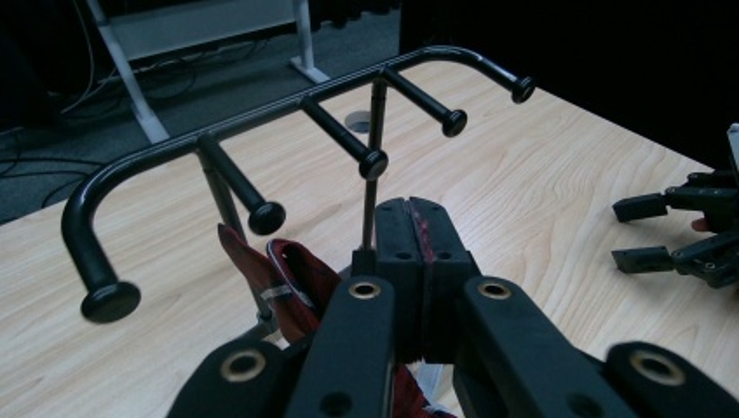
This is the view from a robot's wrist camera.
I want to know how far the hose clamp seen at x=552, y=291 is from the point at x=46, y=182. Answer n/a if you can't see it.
n/a
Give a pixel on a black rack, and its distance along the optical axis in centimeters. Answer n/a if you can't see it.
x=288, y=107, 15.7 cm
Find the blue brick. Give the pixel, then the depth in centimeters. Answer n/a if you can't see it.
n/a
